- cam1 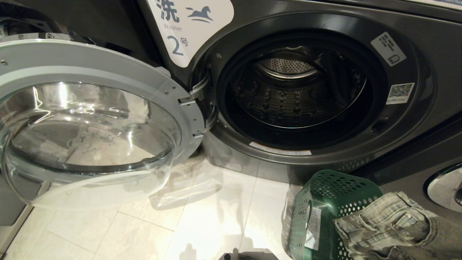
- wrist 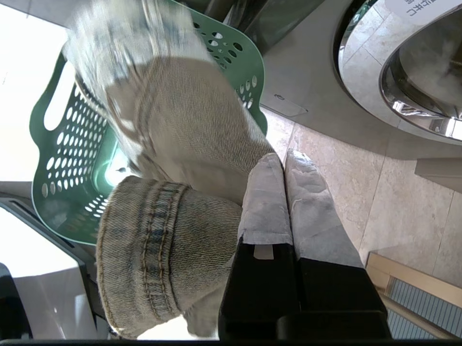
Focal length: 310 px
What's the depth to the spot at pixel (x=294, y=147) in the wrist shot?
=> approximately 89.6 cm
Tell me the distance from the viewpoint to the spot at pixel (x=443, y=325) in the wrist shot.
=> approximately 66.7 cm
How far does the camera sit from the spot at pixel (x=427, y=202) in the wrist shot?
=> approximately 103.6 cm
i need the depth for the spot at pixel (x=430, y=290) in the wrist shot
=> approximately 72.3 cm
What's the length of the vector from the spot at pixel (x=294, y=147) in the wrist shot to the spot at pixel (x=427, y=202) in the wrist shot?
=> approximately 55.8 cm
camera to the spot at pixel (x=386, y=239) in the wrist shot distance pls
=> approximately 98.7 cm
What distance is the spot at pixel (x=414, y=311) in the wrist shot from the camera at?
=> approximately 70.2 cm
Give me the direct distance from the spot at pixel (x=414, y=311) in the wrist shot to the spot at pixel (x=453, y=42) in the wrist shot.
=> approximately 62.5 cm
